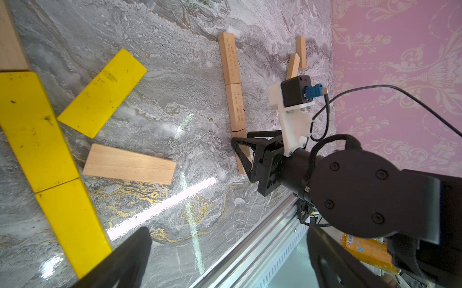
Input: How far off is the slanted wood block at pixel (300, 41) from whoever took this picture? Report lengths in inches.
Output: The slanted wood block at pixel (300, 41) sits about 16.4 in away.
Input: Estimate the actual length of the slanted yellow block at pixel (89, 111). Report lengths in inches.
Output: My estimate is 3.5 in.
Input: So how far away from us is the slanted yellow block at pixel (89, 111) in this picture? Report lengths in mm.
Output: About 154 mm.
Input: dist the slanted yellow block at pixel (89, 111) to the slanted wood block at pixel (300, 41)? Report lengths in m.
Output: I'd say 0.465 m.
